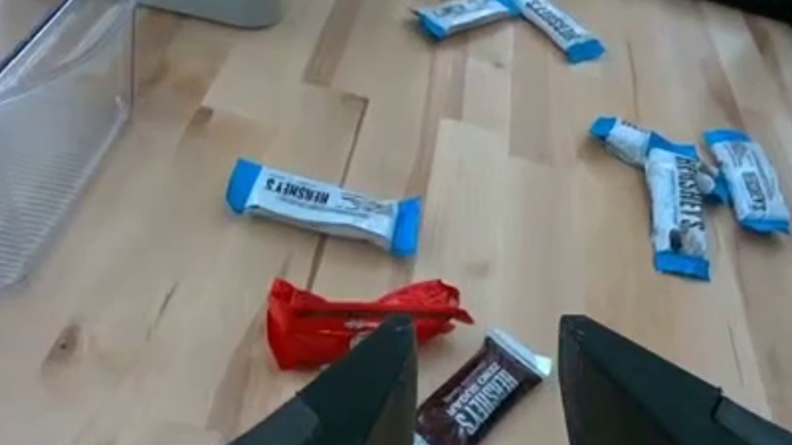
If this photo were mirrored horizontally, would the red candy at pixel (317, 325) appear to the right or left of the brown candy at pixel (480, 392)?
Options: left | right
right
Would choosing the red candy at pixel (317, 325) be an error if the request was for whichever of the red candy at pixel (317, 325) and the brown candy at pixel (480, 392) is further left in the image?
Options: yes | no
no
